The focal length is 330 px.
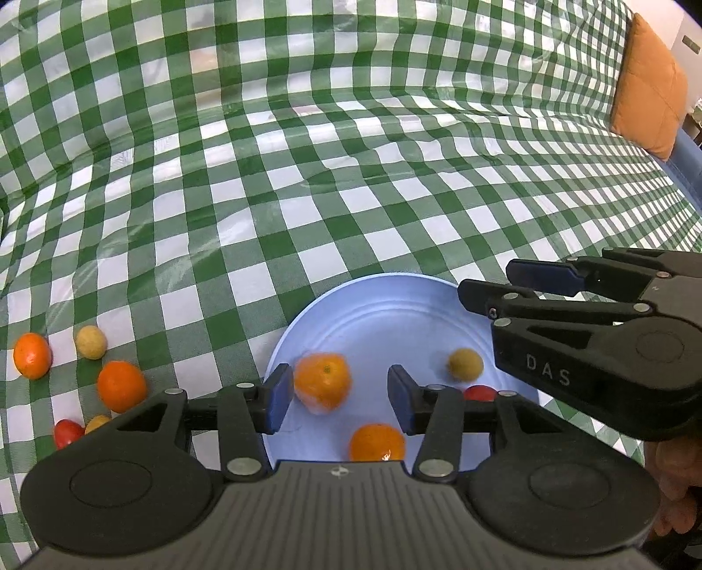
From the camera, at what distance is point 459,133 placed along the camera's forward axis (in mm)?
389

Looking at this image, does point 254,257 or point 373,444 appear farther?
point 254,257

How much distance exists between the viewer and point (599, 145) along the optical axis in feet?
1.699

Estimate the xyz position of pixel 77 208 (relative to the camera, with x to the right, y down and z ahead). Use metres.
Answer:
(-0.282, -0.095, 0.259)

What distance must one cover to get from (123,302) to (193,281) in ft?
0.209

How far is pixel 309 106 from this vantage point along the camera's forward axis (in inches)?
14.56

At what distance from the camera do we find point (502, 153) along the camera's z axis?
15.72 inches

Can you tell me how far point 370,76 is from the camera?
0.377m

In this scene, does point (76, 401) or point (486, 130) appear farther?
point (486, 130)

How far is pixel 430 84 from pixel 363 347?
0.425 meters

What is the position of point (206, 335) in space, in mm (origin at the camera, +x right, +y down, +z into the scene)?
(-99, 27, 227)

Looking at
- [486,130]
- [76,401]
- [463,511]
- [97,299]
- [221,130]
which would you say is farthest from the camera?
[486,130]

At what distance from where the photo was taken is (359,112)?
37.7 cm

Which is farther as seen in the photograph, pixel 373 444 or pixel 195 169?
pixel 195 169

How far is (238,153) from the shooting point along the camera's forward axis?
0.315m

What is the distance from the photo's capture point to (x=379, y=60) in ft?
1.184

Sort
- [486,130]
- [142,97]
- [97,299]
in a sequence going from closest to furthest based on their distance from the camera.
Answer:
[97,299] → [142,97] → [486,130]

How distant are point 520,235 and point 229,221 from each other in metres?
0.301

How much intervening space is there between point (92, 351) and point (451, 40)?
1.888ft

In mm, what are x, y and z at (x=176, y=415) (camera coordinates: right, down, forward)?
(-45, 32, 77)

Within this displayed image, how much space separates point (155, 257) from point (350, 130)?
25.6 centimetres

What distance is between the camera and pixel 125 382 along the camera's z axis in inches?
7.22

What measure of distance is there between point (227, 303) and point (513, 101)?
1.982 feet
